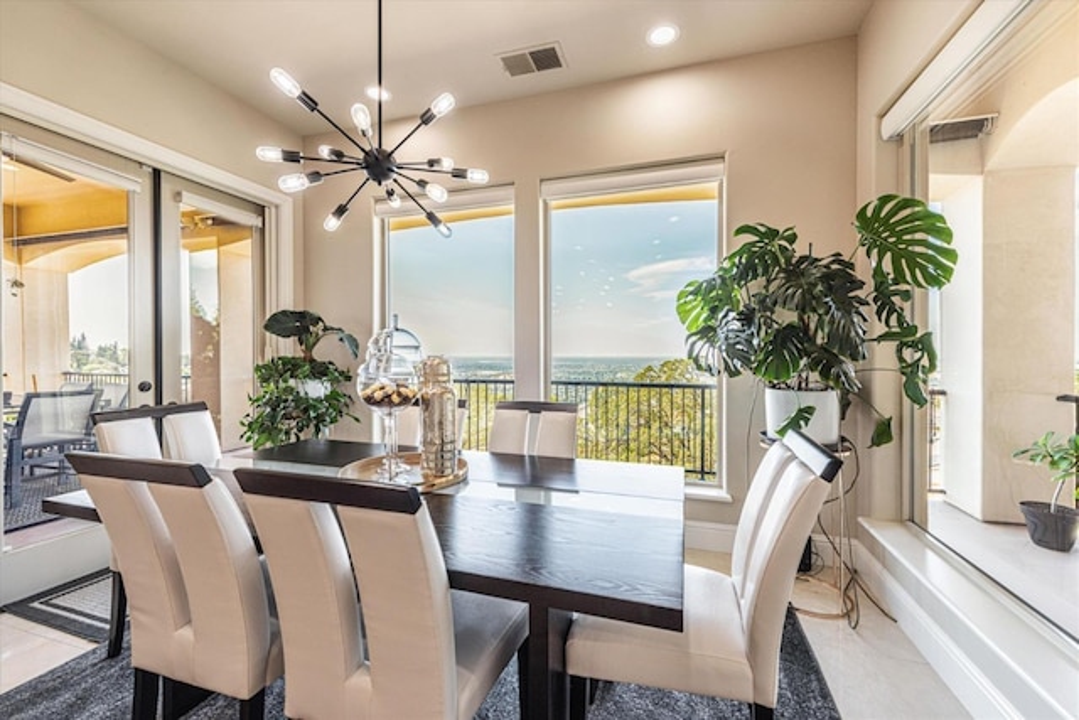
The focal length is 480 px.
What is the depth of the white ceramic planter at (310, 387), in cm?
353.5
